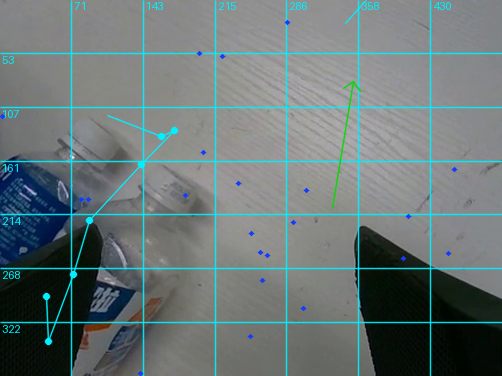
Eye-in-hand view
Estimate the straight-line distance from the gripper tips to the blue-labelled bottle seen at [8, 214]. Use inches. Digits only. 6.1
